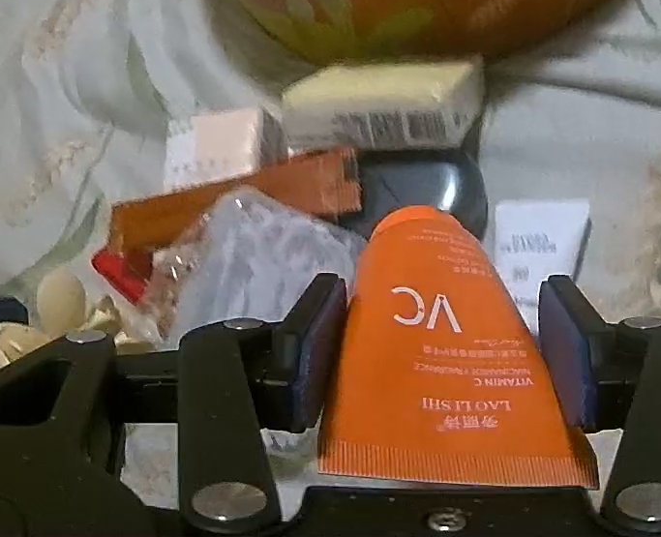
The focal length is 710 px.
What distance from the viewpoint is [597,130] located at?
0.882 ft

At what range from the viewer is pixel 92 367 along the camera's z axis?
9.1 centimetres

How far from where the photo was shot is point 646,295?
244mm

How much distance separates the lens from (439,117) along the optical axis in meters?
0.260

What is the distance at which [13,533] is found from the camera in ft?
0.185

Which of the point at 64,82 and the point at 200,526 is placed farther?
the point at 64,82

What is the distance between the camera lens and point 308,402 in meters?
0.103

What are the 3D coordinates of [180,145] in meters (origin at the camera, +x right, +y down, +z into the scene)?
(-0.071, -0.055, 0.330)

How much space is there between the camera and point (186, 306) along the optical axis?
25.9cm

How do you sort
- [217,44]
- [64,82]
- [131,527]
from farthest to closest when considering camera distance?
[64,82] → [217,44] → [131,527]

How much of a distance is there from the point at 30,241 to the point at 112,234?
0.086 metres

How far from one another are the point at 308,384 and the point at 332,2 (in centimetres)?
21.4

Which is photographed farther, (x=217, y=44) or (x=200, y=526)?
(x=217, y=44)

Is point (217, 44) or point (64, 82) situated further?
point (64, 82)

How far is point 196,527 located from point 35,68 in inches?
16.94

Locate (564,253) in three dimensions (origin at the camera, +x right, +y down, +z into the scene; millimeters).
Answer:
(83, -4, 250)

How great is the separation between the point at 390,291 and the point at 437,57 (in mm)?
194

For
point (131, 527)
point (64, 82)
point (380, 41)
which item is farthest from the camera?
point (64, 82)

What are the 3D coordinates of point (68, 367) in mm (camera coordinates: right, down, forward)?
(-35, 14, 92)

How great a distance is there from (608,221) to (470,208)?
0.053 metres

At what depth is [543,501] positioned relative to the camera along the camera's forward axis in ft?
0.202

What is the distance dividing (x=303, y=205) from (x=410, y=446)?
0.197 metres

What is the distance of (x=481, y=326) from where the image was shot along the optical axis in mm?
118
